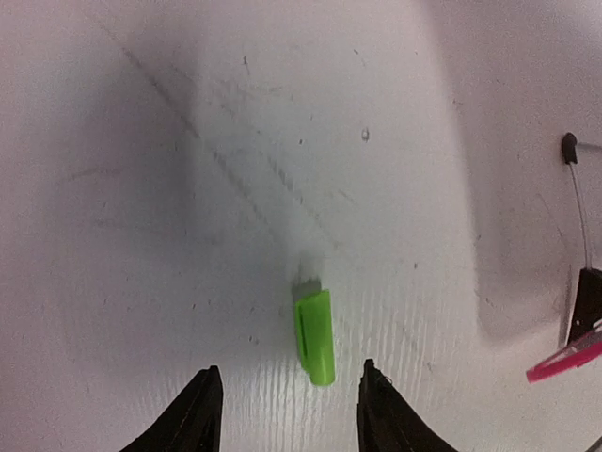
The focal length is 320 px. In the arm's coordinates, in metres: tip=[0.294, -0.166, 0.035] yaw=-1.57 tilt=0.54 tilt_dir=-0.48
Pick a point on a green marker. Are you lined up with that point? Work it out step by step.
Green marker: at (312, 308)
Where the gripper would land: (268, 340)
Error right in the image ≈ 0.016 m
Error up in the image ≈ 0.017 m
Image right, in the arm's axes = (cos(yaw), sin(yaw)) = (cos(-1.57), sin(-1.57)) = (0.001, -1.000)
Image up, in the arm's axes = (-sin(yaw), cos(yaw)) = (1.000, 0.001)
Move = error right × image right + error up × image up = 0.016 × (0.001, -1.000) + 0.017 × (1.000, 0.001) = (0.017, -0.016) m
Target = tip + move = (0.294, -0.166) + (0.017, -0.016) = (0.311, -0.182) m
Distance to move = √(0.017² + (-0.016)²) = 0.023 m
Lined up (within 0.02 m)? 0.023 ≥ 0.02, so no
